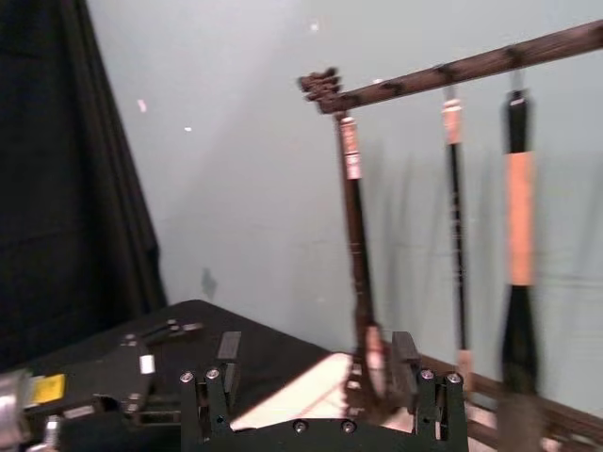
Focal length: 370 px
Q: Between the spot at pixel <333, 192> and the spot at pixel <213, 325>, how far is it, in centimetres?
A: 33.4 cm
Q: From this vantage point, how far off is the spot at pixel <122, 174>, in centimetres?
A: 83.6 cm
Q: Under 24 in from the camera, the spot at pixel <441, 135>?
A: yes
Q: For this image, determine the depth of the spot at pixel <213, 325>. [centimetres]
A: 66.3 cm
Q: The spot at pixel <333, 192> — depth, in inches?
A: 20.6 in
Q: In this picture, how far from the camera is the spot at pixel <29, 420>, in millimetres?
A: 275 mm
